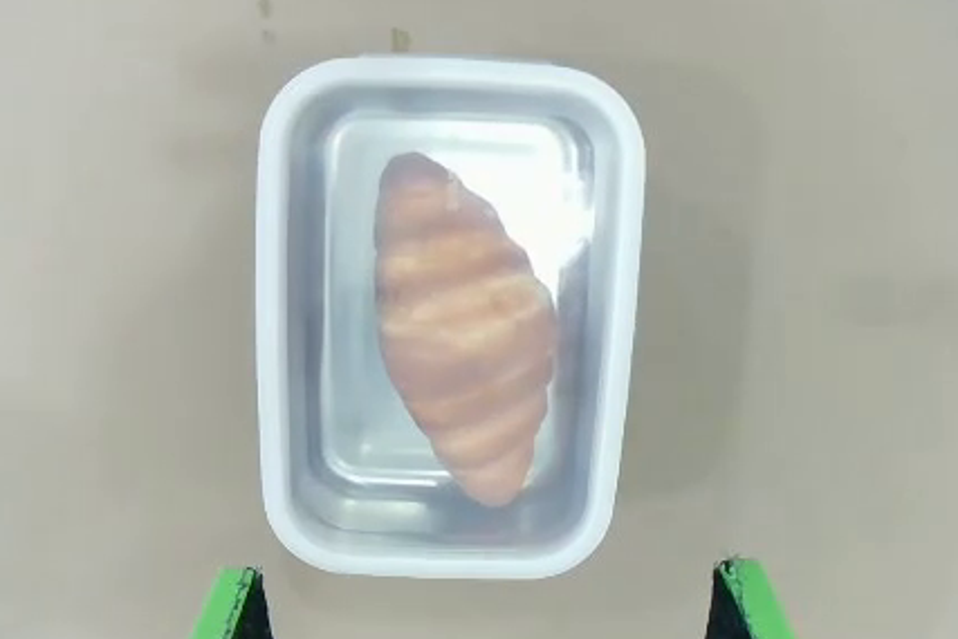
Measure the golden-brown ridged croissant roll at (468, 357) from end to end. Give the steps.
True span ≈ 12.4 cm
Edge pixels: (463, 185), (473, 499)
Apparent span = √((473 - 463)² + (499 - 185)²) = 314 px
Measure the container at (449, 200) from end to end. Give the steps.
True span ≈ 20.3 cm
Edge pixels: (433, 574), (456, 59)
Apparent span = √((456 - 433)² + (574 - 59)²) = 516 px
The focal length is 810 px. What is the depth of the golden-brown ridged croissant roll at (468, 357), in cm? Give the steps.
Depth = focal length · true span / apparent span = 810 · 12.4 / 314 = 32.0 cm
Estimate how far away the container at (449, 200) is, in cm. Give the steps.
Depth = focal length · true span / apparent span = 810 · 20.3 / 516 = 31.9 cm
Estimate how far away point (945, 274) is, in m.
0.339
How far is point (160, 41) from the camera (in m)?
0.311
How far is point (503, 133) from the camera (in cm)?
32.0
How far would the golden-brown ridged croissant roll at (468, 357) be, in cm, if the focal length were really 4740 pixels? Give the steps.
Depth = focal length · true span / apparent span = 4740 · 12.4 / 314 = 187.2 cm
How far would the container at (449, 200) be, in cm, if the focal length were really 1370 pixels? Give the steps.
Depth = focal length · true span / apparent span = 1370 · 20.3 / 516 = 53.9 cm
